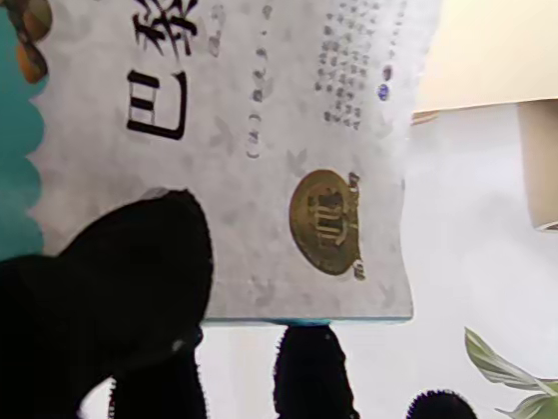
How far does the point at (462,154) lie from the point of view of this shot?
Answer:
Close to 718 mm.
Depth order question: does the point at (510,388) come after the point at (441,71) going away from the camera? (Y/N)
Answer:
Y
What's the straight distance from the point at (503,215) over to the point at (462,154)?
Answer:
88 mm
